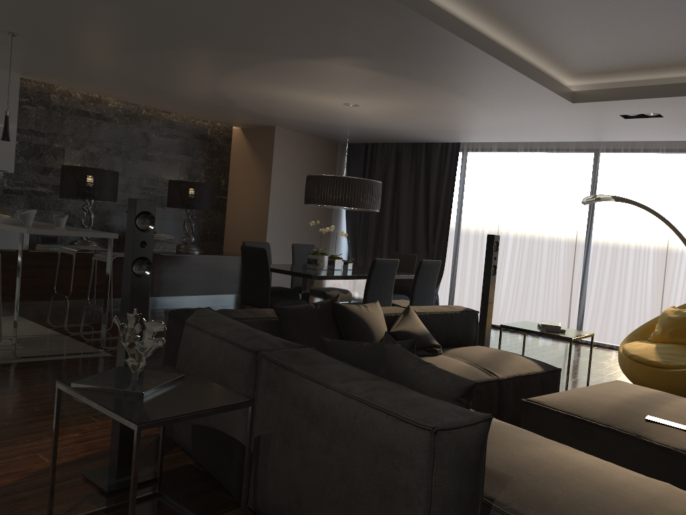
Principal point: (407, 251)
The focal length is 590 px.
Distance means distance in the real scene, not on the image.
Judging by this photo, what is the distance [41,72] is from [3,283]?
216 centimetres

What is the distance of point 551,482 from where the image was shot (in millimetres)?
2029

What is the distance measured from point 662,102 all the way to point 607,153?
2525 mm

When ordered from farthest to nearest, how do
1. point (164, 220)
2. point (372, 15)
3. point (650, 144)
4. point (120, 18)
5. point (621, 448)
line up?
point (164, 220) → point (650, 144) → point (120, 18) → point (372, 15) → point (621, 448)

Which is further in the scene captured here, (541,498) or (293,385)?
(293,385)

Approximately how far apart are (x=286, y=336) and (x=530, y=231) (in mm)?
5205

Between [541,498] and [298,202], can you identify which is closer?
[541,498]

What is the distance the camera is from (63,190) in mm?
6591

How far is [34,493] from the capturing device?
2466 millimetres

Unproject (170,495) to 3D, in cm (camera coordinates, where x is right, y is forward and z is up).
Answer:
(-103, 256, -106)

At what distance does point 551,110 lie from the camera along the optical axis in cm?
561

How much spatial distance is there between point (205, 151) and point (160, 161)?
0.69 meters

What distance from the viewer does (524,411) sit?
3.20m

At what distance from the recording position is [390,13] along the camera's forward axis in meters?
3.46

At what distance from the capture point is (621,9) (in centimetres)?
358

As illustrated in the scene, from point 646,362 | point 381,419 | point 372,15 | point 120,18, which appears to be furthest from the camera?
point 646,362

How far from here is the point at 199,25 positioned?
402cm

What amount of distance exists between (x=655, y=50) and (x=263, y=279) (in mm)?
3701

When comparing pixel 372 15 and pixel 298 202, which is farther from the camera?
pixel 298 202

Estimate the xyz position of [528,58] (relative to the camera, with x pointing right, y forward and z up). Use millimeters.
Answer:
(967, 4696, 1536)

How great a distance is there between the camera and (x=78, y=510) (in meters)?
2.36

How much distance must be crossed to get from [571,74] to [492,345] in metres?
3.22

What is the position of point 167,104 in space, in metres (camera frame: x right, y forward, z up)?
(-2.91, 7.15, 1.78)
